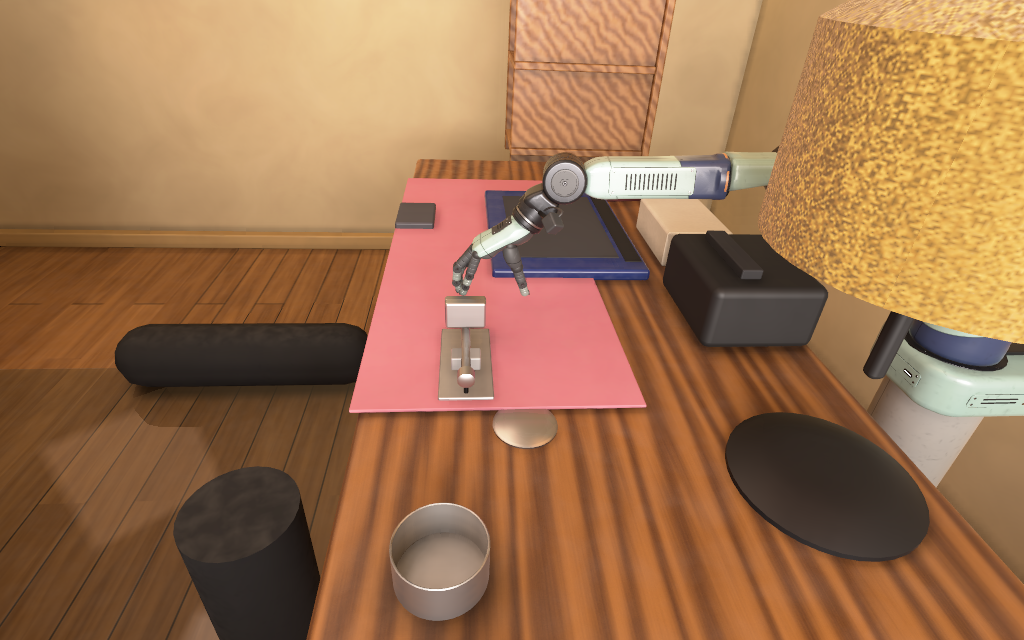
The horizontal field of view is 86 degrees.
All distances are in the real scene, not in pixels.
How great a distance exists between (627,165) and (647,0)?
125.7cm

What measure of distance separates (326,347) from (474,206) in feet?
2.51

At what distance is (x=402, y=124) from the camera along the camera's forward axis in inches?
108.20

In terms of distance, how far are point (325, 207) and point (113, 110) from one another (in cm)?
103.1

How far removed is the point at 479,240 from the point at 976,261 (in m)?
0.68

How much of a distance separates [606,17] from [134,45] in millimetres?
2127

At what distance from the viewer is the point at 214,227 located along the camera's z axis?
2962mm

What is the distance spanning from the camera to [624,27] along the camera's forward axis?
184.0 centimetres

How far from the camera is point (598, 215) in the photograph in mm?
1515

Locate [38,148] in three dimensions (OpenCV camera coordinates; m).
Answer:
(-2.303, -0.834, 2.681)

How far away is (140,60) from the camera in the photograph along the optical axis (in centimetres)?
251.1

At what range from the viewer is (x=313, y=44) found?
8.297 feet

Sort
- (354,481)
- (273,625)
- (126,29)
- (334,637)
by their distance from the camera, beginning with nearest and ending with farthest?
1. (334,637)
2. (354,481)
3. (273,625)
4. (126,29)

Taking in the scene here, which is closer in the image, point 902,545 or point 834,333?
point 902,545

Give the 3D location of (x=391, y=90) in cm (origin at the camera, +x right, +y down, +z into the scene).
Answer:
(-58.1, -110.8, 265.9)

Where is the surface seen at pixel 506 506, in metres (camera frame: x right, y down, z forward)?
(-0.007, 0.243, 0.718)

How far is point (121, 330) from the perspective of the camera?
2.29 meters

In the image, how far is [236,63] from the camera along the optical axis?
2547mm

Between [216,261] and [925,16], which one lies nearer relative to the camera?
[925,16]

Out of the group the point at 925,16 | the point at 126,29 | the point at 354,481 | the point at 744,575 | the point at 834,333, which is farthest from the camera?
the point at 126,29

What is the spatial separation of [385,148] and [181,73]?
96.0 cm

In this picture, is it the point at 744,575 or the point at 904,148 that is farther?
the point at 744,575

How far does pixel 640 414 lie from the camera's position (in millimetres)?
880
